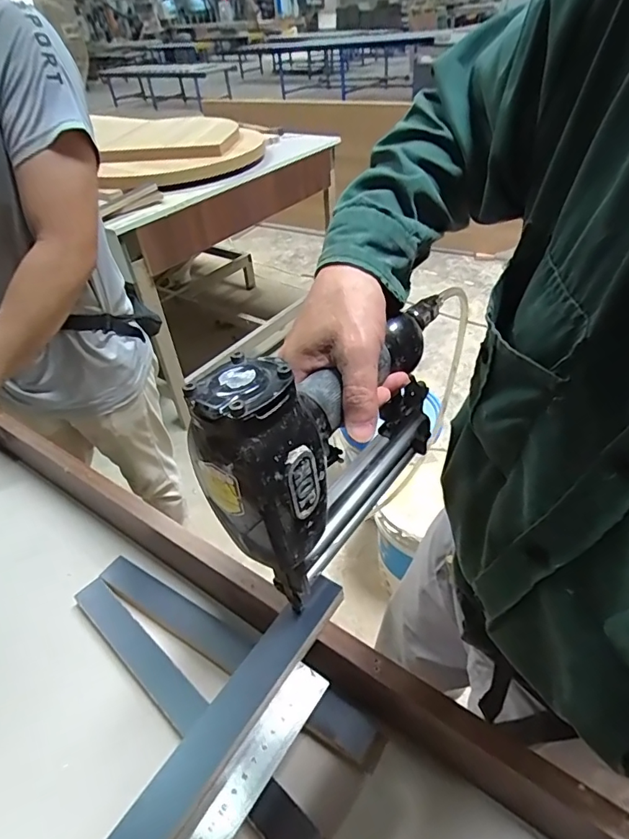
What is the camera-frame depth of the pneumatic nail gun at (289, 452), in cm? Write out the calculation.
Opposite edges: (437, 296), (295, 610)
Actual size across the view ≈ 25.3 cm
Size in pixels = √((437 − 295)² + (610 − 296)²) = 345 px
Focal length ≈ 480 px
Distance from the camera = focal length × actual size ÷ size in pixels = 480 × 25.3 ÷ 345 = 35.2 cm
